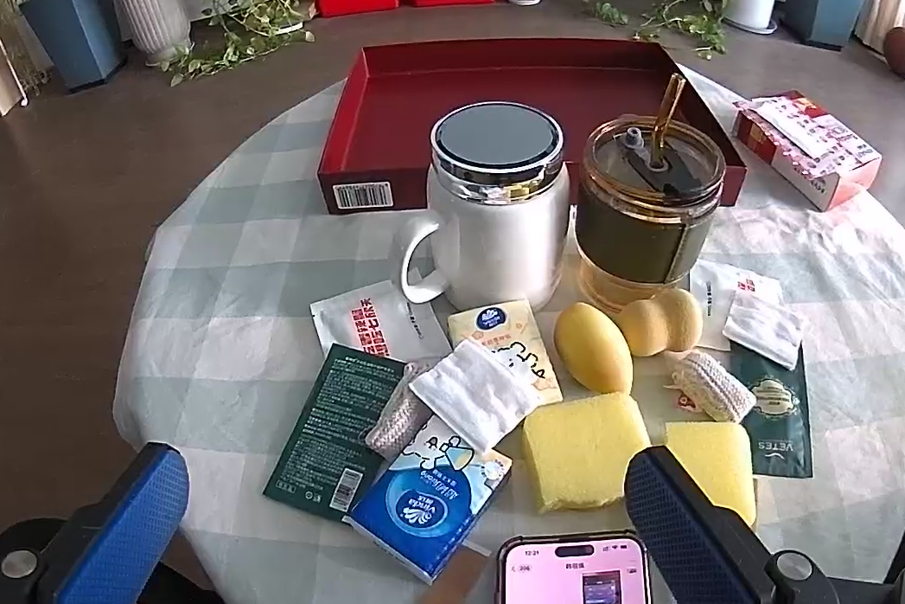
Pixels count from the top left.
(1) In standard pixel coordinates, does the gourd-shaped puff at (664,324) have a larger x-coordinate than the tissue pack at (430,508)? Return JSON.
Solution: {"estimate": "yes"}
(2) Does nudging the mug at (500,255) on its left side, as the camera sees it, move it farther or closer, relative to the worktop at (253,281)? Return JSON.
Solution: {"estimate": "farther"}
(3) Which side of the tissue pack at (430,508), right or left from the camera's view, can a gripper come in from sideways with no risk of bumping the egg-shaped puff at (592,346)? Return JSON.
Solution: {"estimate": "left"}
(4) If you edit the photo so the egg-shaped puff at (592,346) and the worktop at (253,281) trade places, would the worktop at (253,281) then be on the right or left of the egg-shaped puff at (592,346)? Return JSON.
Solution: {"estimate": "right"}
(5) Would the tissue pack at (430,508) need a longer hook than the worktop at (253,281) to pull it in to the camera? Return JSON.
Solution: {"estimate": "no"}
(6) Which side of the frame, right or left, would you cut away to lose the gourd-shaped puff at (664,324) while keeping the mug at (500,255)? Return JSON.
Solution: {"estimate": "right"}
